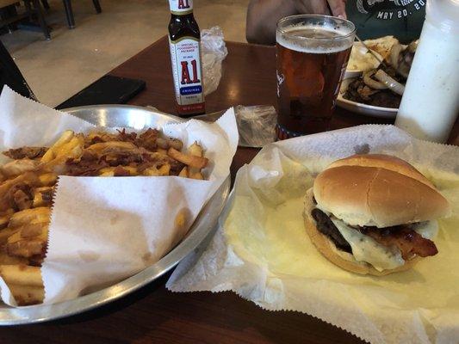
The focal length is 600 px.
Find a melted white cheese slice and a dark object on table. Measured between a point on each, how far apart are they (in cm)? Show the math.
Melted white cheese slice: pixel (376, 248), depth ≈ 55.5 cm
Dark object on table: pixel (106, 92), depth ≈ 77.9 cm
Offset in the image plane ≈ 34.2 cm
Depth offset = 77.9 − 55.5 = 22.4 cm
Distance = √(offset in the image plane² + depth offset²) = √(34.2² + 22.4²) = 40.9 cm
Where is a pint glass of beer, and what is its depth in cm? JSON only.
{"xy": [310, 70], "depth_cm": 64.4}
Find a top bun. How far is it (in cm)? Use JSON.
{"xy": [377, 192], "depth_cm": 56.3}
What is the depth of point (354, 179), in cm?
57.6
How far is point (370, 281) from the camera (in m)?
0.562
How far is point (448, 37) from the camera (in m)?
0.600
